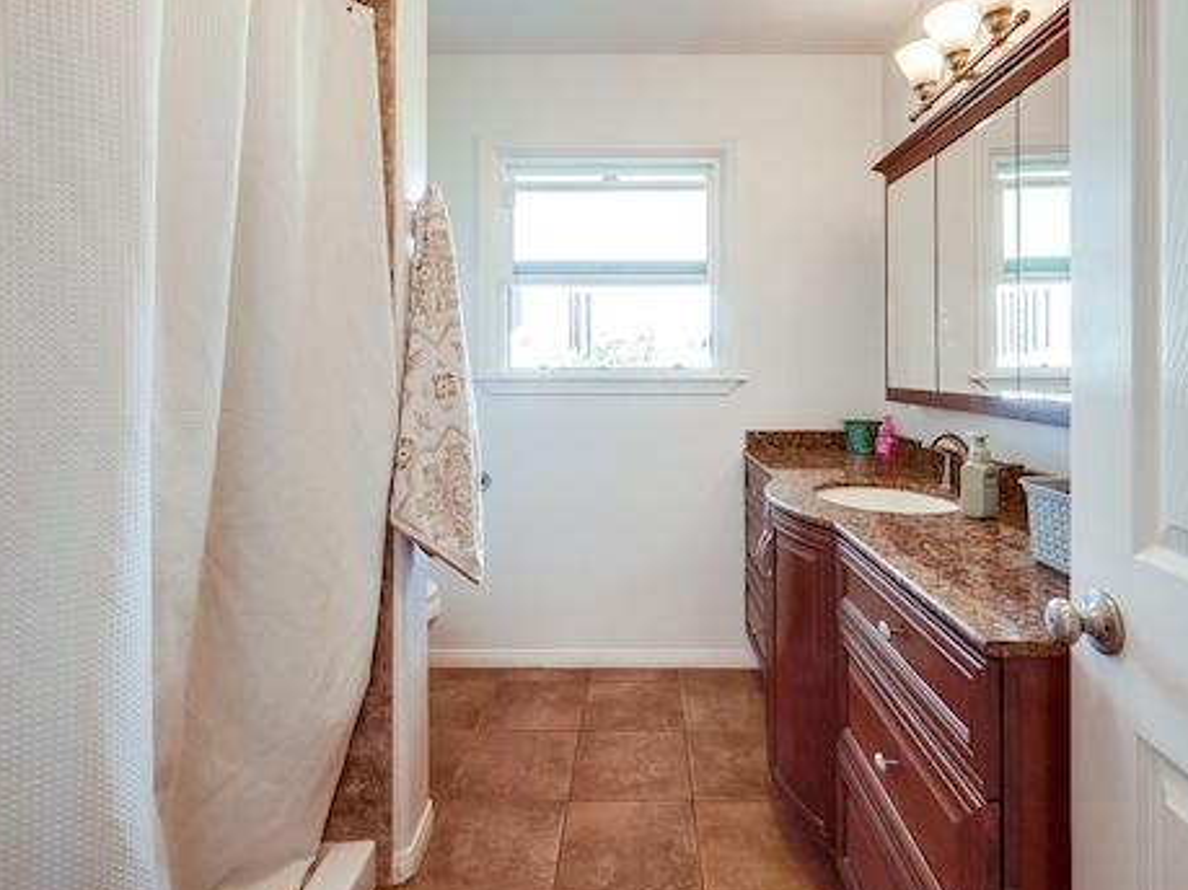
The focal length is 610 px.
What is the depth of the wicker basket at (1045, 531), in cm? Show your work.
Edge pixels: (1047, 475), (1058, 573)
Physical size ≈ 17.0 cm
Apparent size = √((1058 - 1047)² + (573 - 475)²) = 99 px
Depth = focal length × physical size / apparent size = 610 × 17.0 / 99 = 104.7 cm
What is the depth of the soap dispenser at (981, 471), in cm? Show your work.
Edge pixels: (980, 433), (978, 518)
Physical size ≈ 19.8 cm
Apparent size = √((980 - 978)² + (518 - 433)²) = 85 px
Depth = focal length × physical size / apparent size = 610 × 19.8 / 85 = 142.1 cm
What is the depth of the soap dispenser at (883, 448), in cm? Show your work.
Edge pixels: (889, 414), (882, 475)
Physical size ≈ 22.1 cm
Apparent size = √((889 - 882)² + (475 - 414)²) = 61 px
Depth = focal length × physical size / apparent size = 610 × 22.1 / 61 = 221.0 cm
